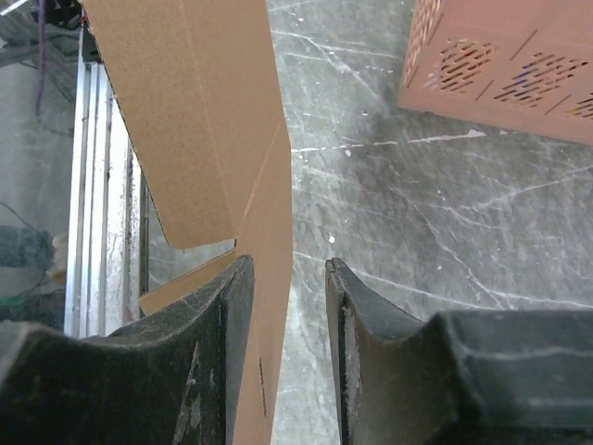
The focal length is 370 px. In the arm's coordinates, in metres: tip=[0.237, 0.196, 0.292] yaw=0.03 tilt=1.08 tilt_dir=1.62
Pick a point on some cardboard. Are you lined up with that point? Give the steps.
Cardboard: pixel (190, 65)
Spot straight below the gripper: (306, 282)
Error right in the image ≈ -0.031 m
Error up in the image ≈ 0.057 m
Image right, in the arm's axes = (cos(yaw), sin(yaw)) = (cos(0.03), sin(0.03)) = (1.000, 0.030)
Image up, in the arm's axes = (-sin(yaw), cos(yaw)) = (-0.030, 1.000)
Move = error right * image right + error up * image up = -0.031 * (1.000, 0.030) + 0.057 * (-0.030, 1.000) = (-0.033, 0.056) m
New position = tip + move = (0.237, 0.196) + (-0.033, 0.056) = (0.204, 0.252) m
Length of the move = sqrt((-0.033)^2 + 0.056^2) = 0.065 m
Lined up (within 0.02 m)? 0.065 >= 0.02, so no
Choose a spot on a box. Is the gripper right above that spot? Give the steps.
Box: pixel (507, 64)
Spot straight below the gripper: (306, 282)
Error right in the image ≈ 0.197 m
Error up in the image ≈ 0.208 m
Image right, in the arm's axes = (cos(yaw), sin(yaw)) = (cos(0.03), sin(0.03)) = (1.000, 0.030)
Image up, in the arm's axes = (-sin(yaw), cos(yaw)) = (-0.030, 1.000)
Move = error right * image right + error up * image up = 0.197 * (1.000, 0.030) + 0.208 * (-0.030, 1.000) = (0.191, 0.214) m
New position = tip + move = (0.237, 0.196) + (0.191, 0.214) = (0.428, 0.410) m
Length of the move = sqrt(0.191^2 + 0.214^2) = 0.287 m
Lined up (within 0.02 m)? 0.287 >= 0.02, so no
